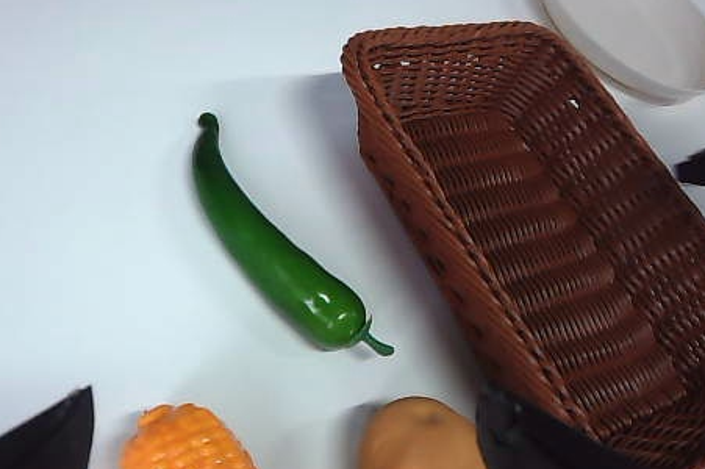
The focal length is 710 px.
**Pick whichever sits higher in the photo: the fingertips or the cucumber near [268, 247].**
the cucumber near [268, 247]

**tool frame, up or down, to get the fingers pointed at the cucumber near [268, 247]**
down

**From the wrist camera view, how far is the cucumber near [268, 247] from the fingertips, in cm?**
about 23.0 centimeters

